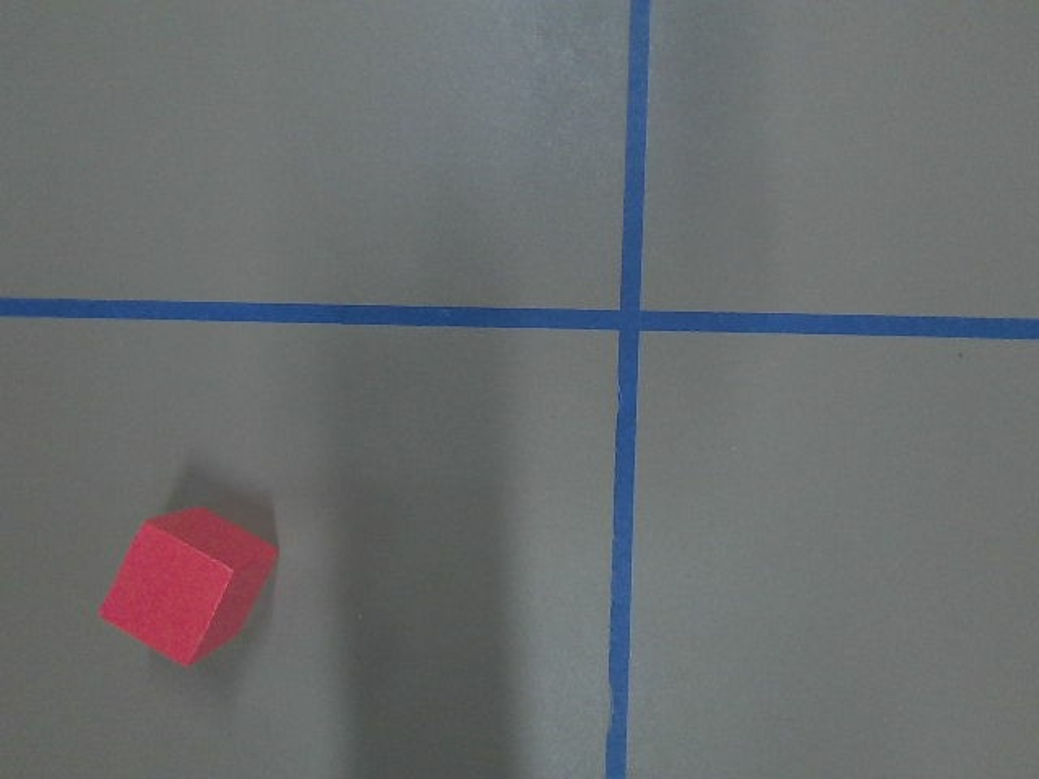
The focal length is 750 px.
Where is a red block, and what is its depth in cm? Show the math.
Location: (192, 575)
Opposite edges: (155, 648), (220, 517)
Size in the image = √((220 − 155)² + (648 − 517)²) = 146 px
Real size ≈ 6.8 cm
Depth = focal length × real size ÷ size in the image = 750 × 6.8 ÷ 146 = 34.9 cm
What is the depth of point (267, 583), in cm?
38.9
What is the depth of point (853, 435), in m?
0.37
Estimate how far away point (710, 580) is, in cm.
37.3
